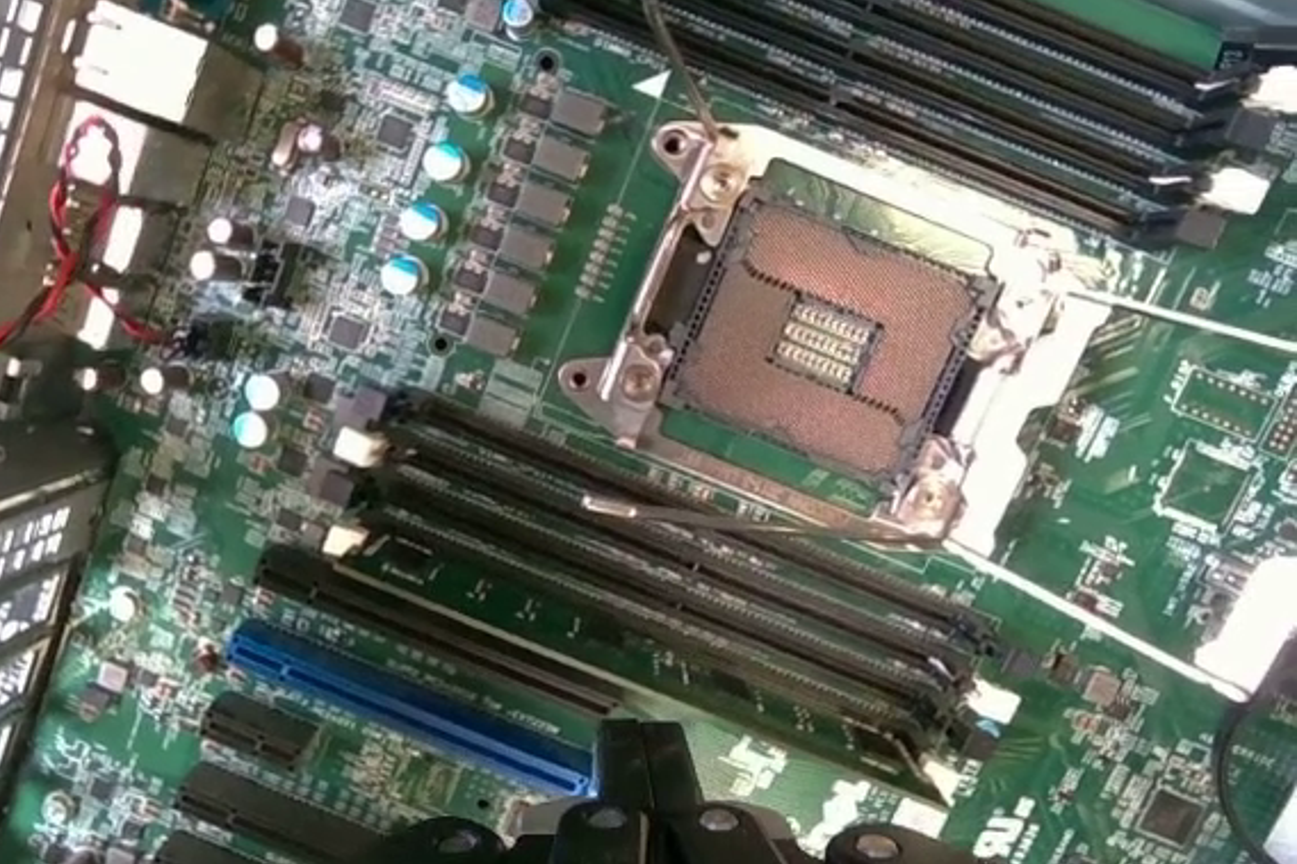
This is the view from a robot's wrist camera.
> gripper aperture needed for the empty processor socket @ (819,338)? In cm, please. Answer in JSON.
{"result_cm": 5.9}
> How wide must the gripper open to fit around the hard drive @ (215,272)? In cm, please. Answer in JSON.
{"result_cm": null}
